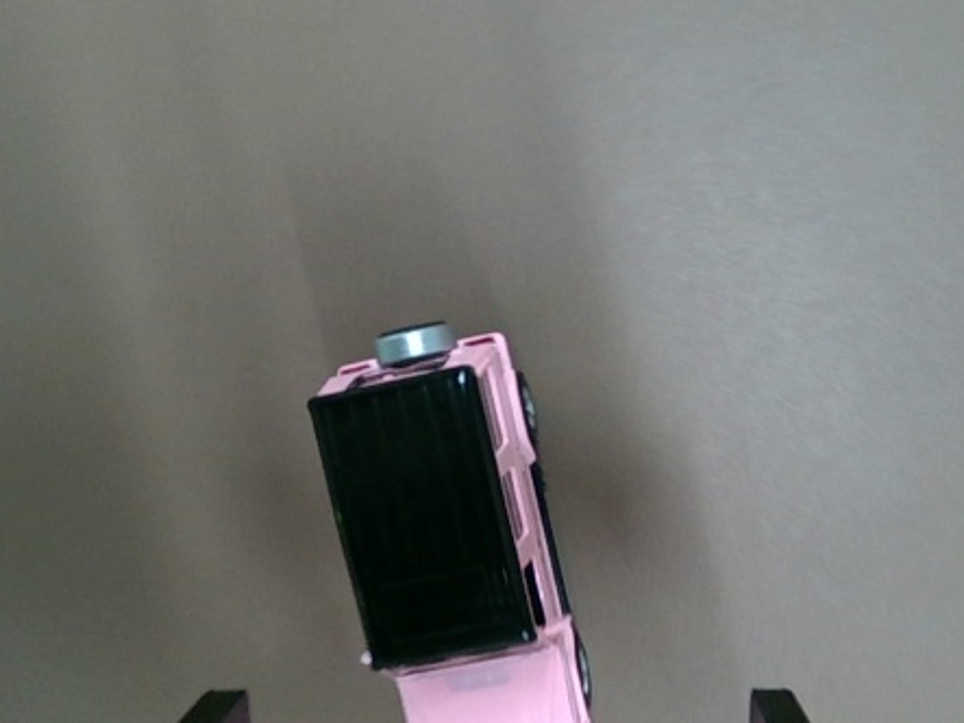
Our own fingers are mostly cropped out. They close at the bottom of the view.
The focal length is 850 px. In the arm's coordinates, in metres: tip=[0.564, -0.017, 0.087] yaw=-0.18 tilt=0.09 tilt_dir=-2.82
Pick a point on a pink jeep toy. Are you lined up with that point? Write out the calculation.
Pink jeep toy: at (425, 425)
Spot straight below the gripper: (527, 614)
Gap right in the picture ≈ -0.024 m
Gap up in the picture ≈ 0.047 m
Picture right, in the arm's axes = (cos(yaw), sin(yaw)) = (cos(-0.18), sin(-0.18)) = (0.984, -0.179)
Picture up, in the arm's axes = (-sin(yaw), cos(yaw)) = (0.179, 0.984)
Move = gap right × picture right + gap up × picture up = -0.024 × (0.984, -0.179) + 0.047 × (0.179, 0.984) = (-0.015, 0.051) m
Target = tip + move = (0.564, -0.017) + (-0.015, 0.051) = (0.549, 0.034) m
Length of the move = √((-0.015)² + 0.051²) = 0.053 m
Lined up (within 0.02 m)? 0.053 ≥ 0.02, so no
